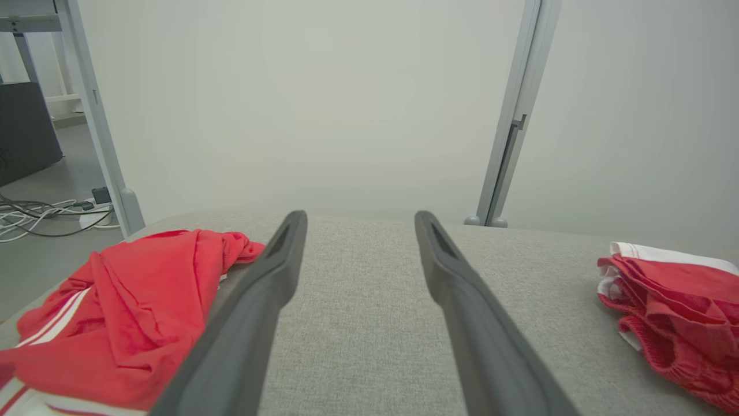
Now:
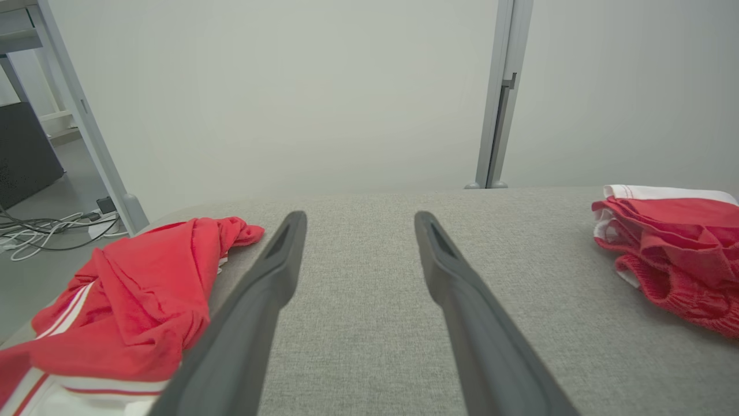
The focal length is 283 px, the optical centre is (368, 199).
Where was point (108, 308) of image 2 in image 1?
[101, 320]
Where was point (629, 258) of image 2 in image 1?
[632, 320]
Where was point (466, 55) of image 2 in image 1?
[479, 93]
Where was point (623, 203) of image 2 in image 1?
[629, 263]
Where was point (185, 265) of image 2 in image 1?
[185, 282]
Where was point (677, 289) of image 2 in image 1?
[681, 360]
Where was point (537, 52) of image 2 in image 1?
[548, 98]
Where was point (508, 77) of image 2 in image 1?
[518, 118]
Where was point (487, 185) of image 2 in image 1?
[487, 221]
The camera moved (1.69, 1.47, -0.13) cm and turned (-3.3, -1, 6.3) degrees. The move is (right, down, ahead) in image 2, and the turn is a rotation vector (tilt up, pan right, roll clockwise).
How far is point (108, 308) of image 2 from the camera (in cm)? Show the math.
Match in image 1: (101, 320)
Lens distortion: too large to triangulate
Depth ≈ 21.3 cm
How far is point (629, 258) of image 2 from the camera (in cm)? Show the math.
Match in image 1: (632, 320)
Lens distortion: too large to triangulate
Depth ≈ 23.7 cm
